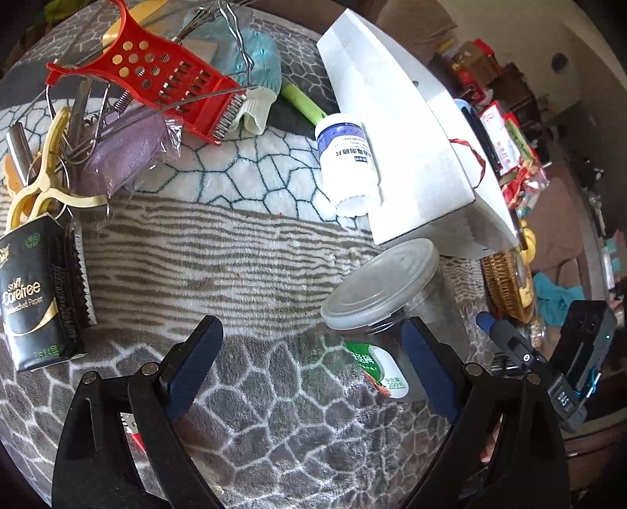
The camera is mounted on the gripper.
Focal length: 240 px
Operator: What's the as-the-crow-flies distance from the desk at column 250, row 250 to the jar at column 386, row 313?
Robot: roughly 9.6 cm
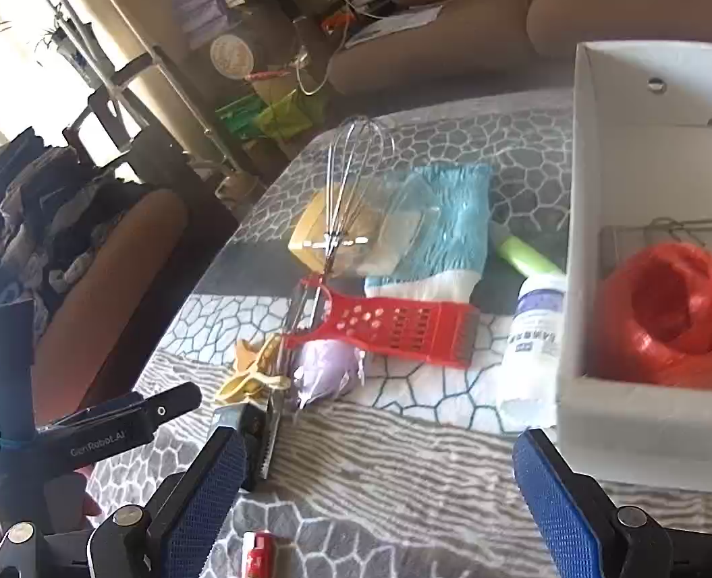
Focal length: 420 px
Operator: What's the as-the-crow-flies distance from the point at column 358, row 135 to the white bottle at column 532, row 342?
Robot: roughly 51.7 cm
